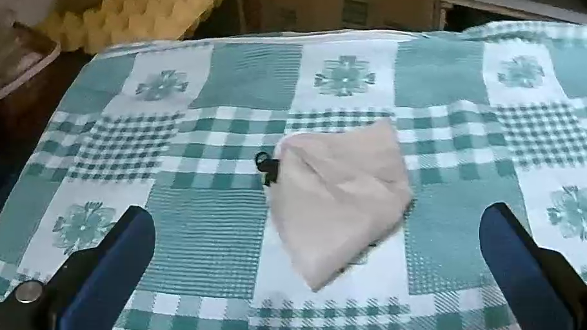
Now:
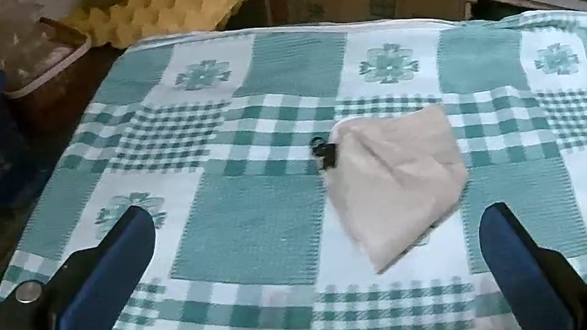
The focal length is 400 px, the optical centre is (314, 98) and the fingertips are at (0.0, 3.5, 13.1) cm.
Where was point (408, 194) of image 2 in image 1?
[345, 212]
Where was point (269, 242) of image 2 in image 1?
[211, 255]
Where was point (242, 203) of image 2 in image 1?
[187, 216]
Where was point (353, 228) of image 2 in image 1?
[290, 244]
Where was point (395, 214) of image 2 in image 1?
[332, 232]
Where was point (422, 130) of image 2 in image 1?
[366, 146]
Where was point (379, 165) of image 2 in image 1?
[318, 182]
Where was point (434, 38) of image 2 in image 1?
[392, 50]
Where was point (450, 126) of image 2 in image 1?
[398, 142]
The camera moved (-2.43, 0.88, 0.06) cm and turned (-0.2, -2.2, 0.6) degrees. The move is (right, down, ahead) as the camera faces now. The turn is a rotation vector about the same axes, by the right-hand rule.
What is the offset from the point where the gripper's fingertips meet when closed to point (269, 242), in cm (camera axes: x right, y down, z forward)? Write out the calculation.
Same point in image 1: (211, 255)
Lens distortion: too large to triangulate
Estimated depth ≈ 20.5 cm
Right of the camera ≈ -2.4 cm
Down from the camera ≈ 7.8 cm
From the fingertips = (right, down, depth) - fingertips = (-2.4, 7.8, 20.5) - (0.0, 3.5, 13.1) = (-2.4, 4.3, 7.4) cm
Would closing now pinch that exact spot? no
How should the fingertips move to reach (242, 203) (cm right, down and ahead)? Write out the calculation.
Same point in image 1: (187, 216)
Lens distortion: too large to triangulate
Estimated depth ≈ 22.7 cm
Right of the camera ≈ -4.2 cm
Down from the camera ≈ 6.2 cm
From the fingertips = (right, down, depth) - fingertips = (-4.2, 6.2, 22.7) - (0.0, 3.5, 13.1) = (-4.2, 2.7, 9.6) cm
Would closing now pinch that exact spot? no
